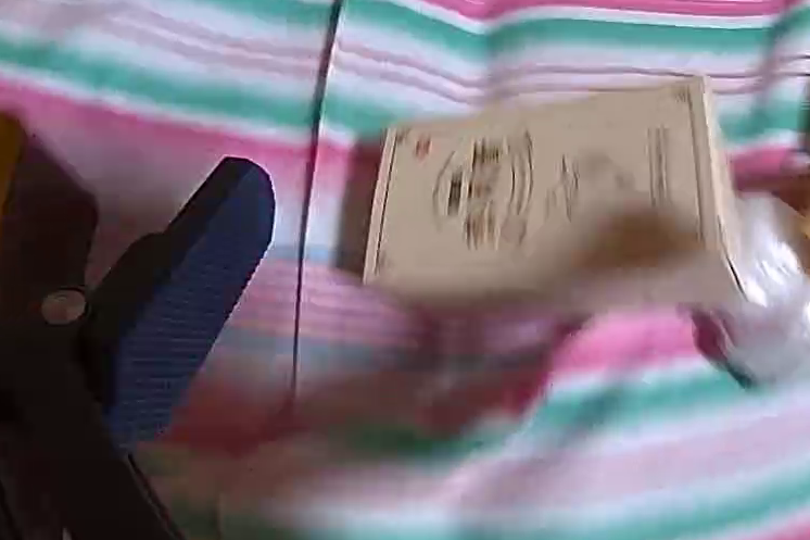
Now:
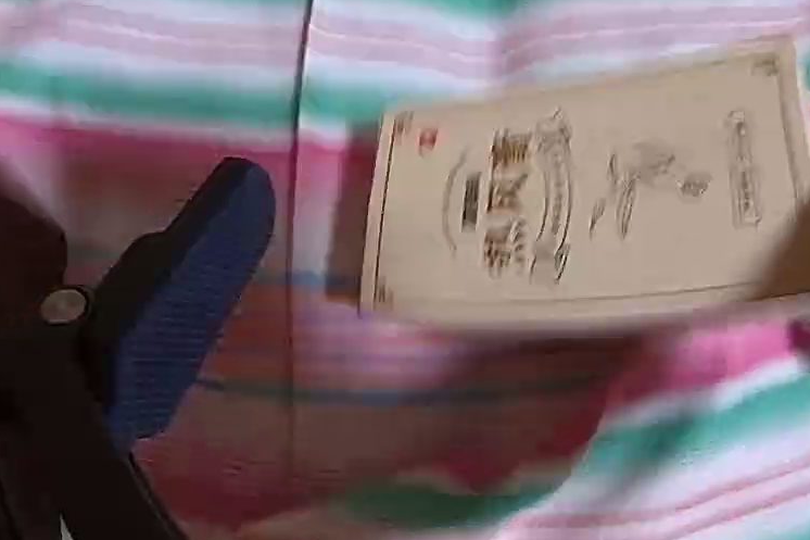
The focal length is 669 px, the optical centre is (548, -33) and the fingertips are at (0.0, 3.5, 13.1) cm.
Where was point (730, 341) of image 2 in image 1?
[656, 329]
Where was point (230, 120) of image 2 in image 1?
[257, 119]
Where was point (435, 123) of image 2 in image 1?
[429, 134]
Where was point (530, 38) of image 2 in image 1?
[514, 76]
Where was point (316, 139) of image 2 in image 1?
[331, 141]
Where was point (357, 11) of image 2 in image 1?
[371, 39]
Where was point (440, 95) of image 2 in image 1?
[436, 114]
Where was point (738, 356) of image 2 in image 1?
[663, 342]
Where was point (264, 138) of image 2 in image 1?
[285, 138]
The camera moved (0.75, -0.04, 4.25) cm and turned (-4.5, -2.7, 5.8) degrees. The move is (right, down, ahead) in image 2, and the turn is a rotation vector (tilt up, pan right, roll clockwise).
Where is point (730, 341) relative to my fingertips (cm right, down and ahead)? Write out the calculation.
Match in image 1: (656, 329)
Lens distortion: large, but it mostly cancels out here
With the camera's turn undone = (656, 329) rotated by (4.5, 2.7, -5.8) degrees = (716, 253)
Disparity in y = 253 - 341 = -88 px
Pixels from centre = 253 - (-33) = 286 px
Depth = (focal length · move down - pixels from centre · move ahead) / disparity = (669 · (-0.04) - 286 · 4.25) / (-88) = (-26.76 - 1215.5) / (-88) = -1242.26 / (-88) = 14.1 cm
Right of the camera ≈ 4.5 cm
Down from the camera ≈ 9.1 cm
Offset = (right, down, depth) - fingertips = (4.5, 9.1, 14.1) - (0.0, 3.5, 13.1) = (4.5, 5.6, 1.0) cm
Between the fingers? no
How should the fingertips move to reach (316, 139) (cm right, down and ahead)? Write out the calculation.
Match in image 1: (331, 141)
Lens distortion: large, but it mostly cancels out here
With the camera's turn undone = (331, 141) rotated by (4.5, 2.7, -5.8) degrees = (384, 103)
Disparity in x = 384 - 316 = 68 px
Pixels from centre = 384 - 548 = -164 px
Depth = (focal length · move right - pixels from centre · move ahead) / disparity = (669 · 0.75 - (-164) · 4.25) / 68 = (501.75 - (-697)) / 68 = 1198.75 / 68 = 17.6 cm
Right of the camera ≈ -6.5 cm
Down from the camera ≈ 4.9 cm
Offset = (right, down, depth) - fingertips = (-6.5, 4.9, 17.6) - (0.0, 3.5, 13.1) = (-6.5, 1.4, 4.5) cm
Between the fingers? no
